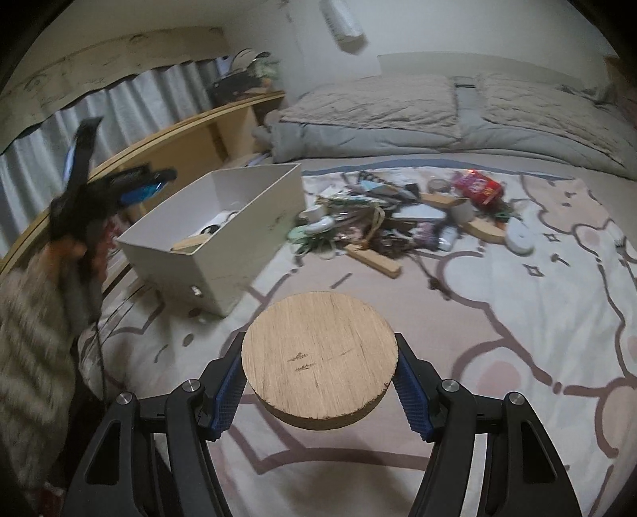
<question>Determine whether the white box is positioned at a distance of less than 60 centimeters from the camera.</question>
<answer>Yes</answer>
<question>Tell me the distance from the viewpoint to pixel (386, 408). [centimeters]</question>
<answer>17.4 centimeters</answer>
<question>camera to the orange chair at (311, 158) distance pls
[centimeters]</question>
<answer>Not visible</answer>
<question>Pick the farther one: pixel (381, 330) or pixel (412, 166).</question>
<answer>Pixel (412, 166)</answer>
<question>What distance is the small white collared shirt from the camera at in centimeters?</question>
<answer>No small white collared shirt visible</answer>
